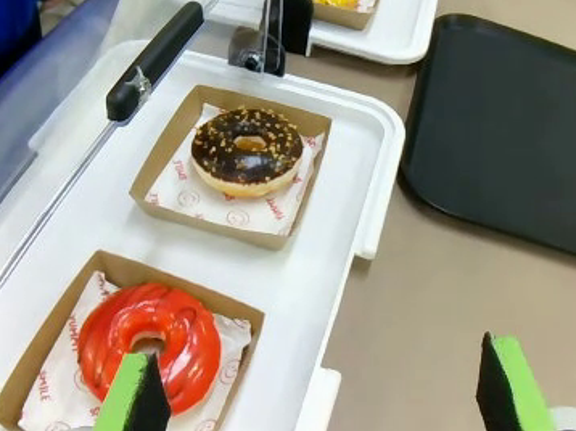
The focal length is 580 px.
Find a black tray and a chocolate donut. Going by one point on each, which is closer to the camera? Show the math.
Black tray: pixel (522, 145), depth ≈ 56.4 cm
Chocolate donut: pixel (246, 153), depth ≈ 48.4 cm
Compare the depths: 48.4 < 56.4
Answer: chocolate donut
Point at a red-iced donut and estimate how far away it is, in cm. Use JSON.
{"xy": [156, 311], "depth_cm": 36.4}
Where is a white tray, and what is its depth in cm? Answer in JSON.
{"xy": [293, 285], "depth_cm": 43.2}
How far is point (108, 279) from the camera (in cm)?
40.3
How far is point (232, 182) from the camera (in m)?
0.46
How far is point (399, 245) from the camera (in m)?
0.47
